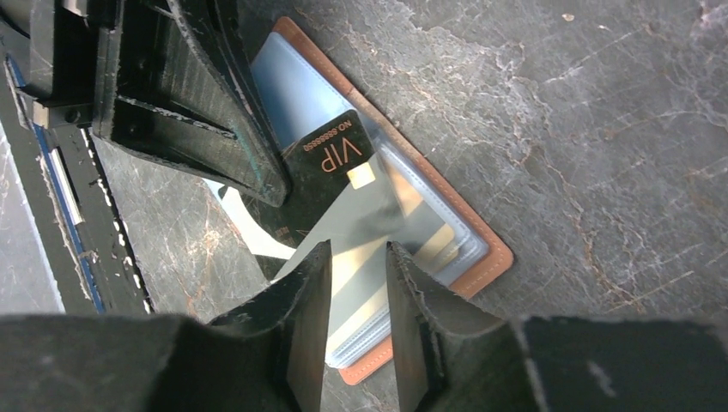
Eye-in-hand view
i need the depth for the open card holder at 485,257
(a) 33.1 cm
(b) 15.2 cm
(b)
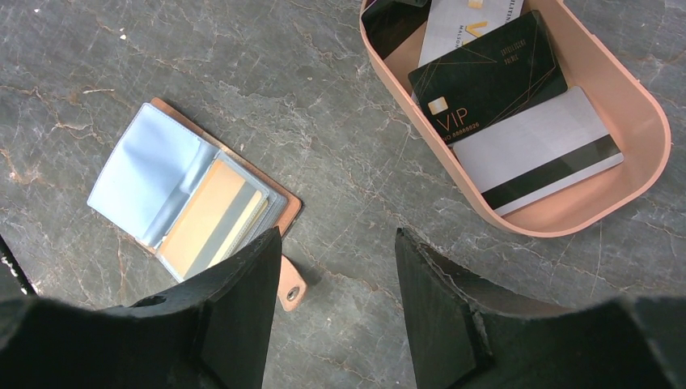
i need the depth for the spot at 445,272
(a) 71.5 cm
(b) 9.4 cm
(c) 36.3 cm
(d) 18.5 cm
(b)
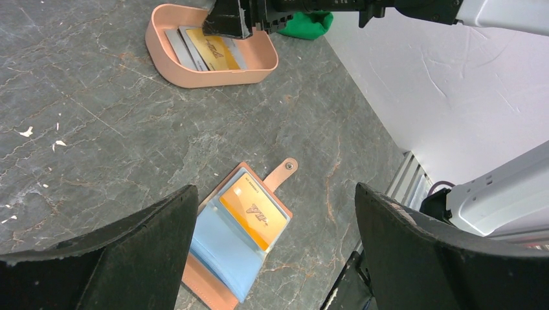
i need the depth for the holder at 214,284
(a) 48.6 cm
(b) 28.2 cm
(b)
